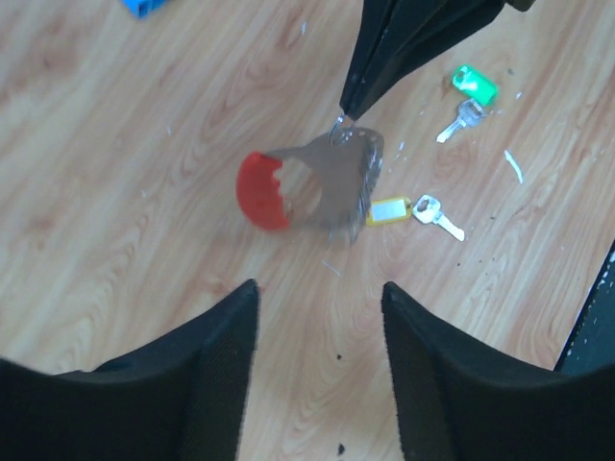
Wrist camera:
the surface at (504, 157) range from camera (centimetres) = 38.2
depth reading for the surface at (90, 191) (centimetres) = 38.8
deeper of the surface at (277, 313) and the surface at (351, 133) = surface at (277, 313)
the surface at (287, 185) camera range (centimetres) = 38.4
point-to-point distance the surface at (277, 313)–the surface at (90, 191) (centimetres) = 20.6
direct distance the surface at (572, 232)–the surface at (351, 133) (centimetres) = 27.2
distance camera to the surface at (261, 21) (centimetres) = 41.2
